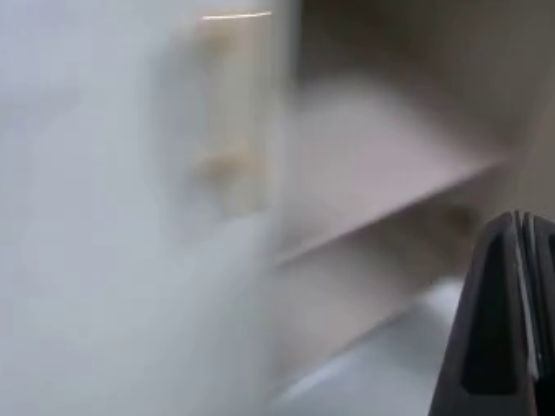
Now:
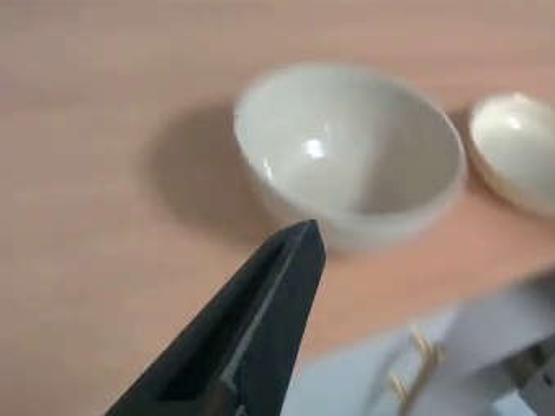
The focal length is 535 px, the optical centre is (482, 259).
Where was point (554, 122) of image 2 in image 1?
out of view
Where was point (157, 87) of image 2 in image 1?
out of view
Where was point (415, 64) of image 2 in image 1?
out of view
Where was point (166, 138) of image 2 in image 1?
out of view
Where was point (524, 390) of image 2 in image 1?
[457, 270]
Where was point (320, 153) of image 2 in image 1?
out of view
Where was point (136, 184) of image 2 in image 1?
out of view
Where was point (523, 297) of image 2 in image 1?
[431, 135]
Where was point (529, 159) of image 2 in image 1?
out of view
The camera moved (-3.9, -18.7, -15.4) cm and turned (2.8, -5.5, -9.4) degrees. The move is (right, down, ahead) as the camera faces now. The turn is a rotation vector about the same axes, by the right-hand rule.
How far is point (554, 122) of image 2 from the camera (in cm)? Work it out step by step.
Match in image 1: out of view, so can't triangulate
Estimated depth ≈ 51.5 cm
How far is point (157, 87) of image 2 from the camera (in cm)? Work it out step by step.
Match in image 1: out of view, so can't triangulate
Estimated depth ≈ 37.1 cm
